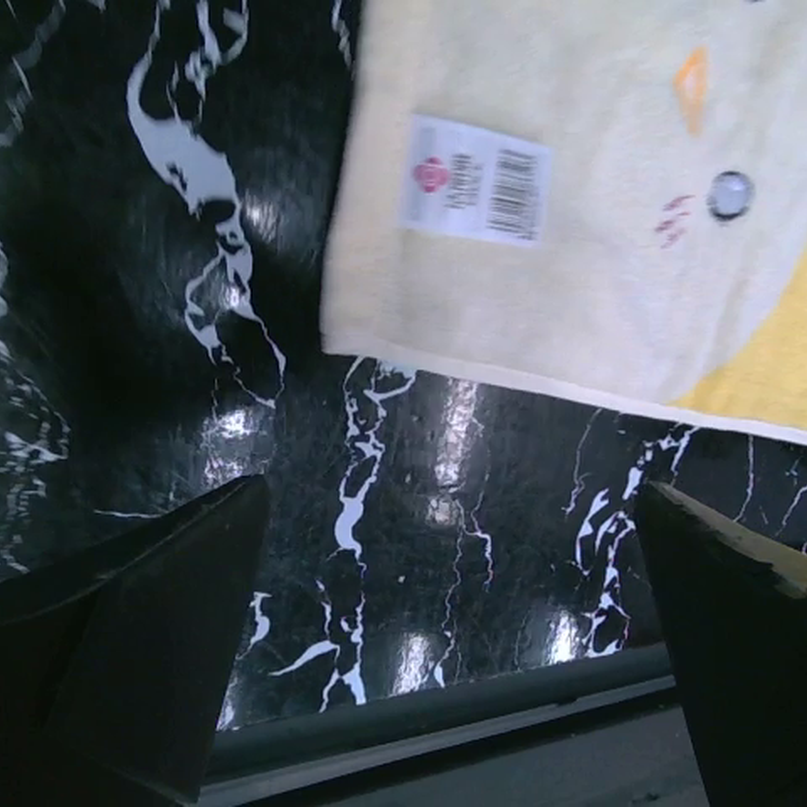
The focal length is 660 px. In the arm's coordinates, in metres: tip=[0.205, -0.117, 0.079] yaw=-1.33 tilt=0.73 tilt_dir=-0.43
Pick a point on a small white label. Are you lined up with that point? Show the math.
Small white label: pixel (474, 180)
Spot straight below the gripper: (352, 414)
Offset right in the picture ≈ 0.040 m
Offset up in the picture ≈ 0.070 m
Picture right, in the arm's axes = (cos(yaw), sin(yaw)) = (cos(-1.33), sin(-1.33)) = (0.238, -0.971)
Picture up, in the arm's axes = (-sin(yaw), cos(yaw)) = (0.971, 0.238)
Move = offset right * picture right + offset up * picture up = 0.040 * (0.238, -0.971) + 0.070 * (0.971, 0.238) = (0.077, -0.022) m
New position = tip + move = (0.205, -0.117) + (0.077, -0.022) = (0.282, -0.139) m
Length of the move = sqrt(0.077^2 + (-0.022)^2) = 0.080 m
Lined up (within 0.02 m)? 0.080 >= 0.02, so no
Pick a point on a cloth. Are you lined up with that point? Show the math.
Cloth: pixel (762, 259)
Spot straight below the gripper: (352, 414)
Offset right in the picture ≈ 0.169 m
Offset up in the picture ≈ 0.043 m
Picture right, in the arm's axes = (cos(yaw), sin(yaw)) = (cos(-1.33), sin(-1.33)) = (0.238, -0.971)
Picture up, in the arm's axes = (-sin(yaw), cos(yaw)) = (0.971, 0.238)
Move = offset right * picture right + offset up * picture up = 0.169 * (0.238, -0.971) + 0.043 * (0.971, 0.238) = (0.082, -0.154) m
New position = tip + move = (0.205, -0.117) + (0.082, -0.154) = (0.287, -0.271) m
Length of the move = sqrt(0.082^2 + (-0.154)^2) = 0.174 m
Lined up (within 0.02 m)? 0.174 >= 0.02, so no
